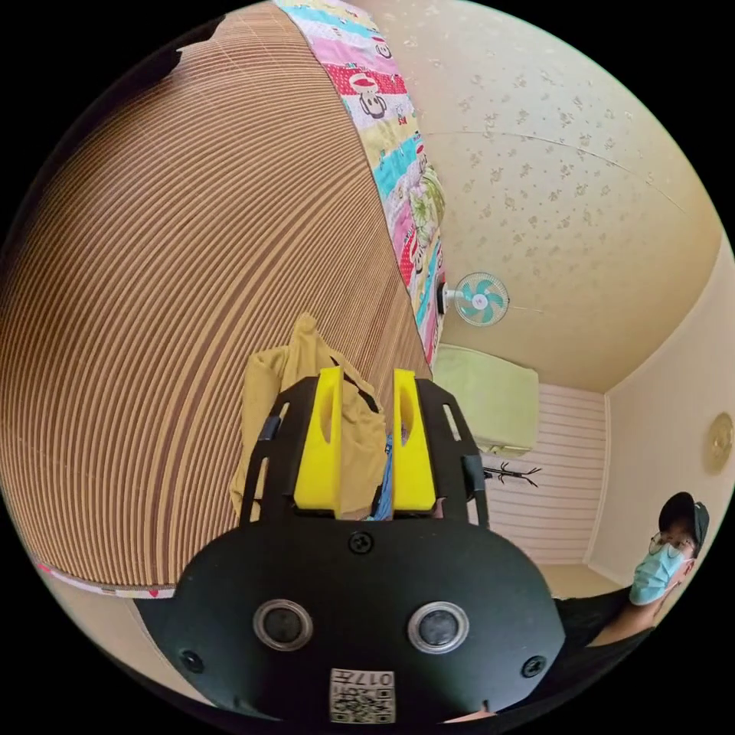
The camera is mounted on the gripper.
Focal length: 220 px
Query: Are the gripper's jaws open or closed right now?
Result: Open
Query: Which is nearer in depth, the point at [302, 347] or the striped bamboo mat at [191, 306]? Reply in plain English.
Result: Closer: the striped bamboo mat
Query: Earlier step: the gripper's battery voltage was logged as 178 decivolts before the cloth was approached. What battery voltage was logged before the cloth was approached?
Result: 178 decivolts
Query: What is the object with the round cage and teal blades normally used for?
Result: Moving air to cool people
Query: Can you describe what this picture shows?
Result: A fisheye view from a black gripper with yellow fingers shows tan fabric on a striped brown mat, with a fan by the wall and a masked person in a cap at the right.
